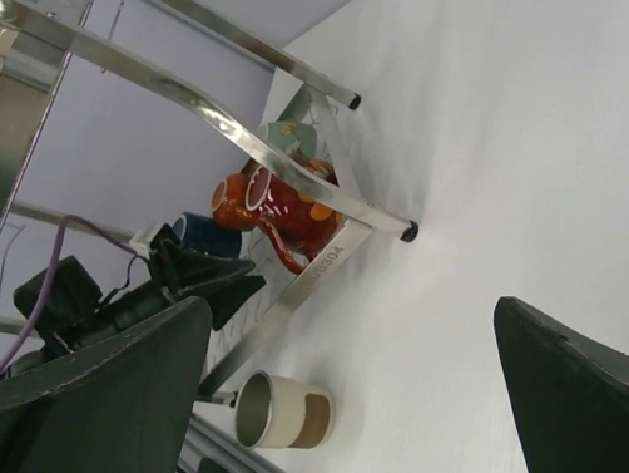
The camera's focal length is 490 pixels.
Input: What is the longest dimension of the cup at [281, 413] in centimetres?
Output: 10.7
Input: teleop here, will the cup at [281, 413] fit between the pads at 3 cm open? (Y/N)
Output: N
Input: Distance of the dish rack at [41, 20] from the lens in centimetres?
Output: 34.8
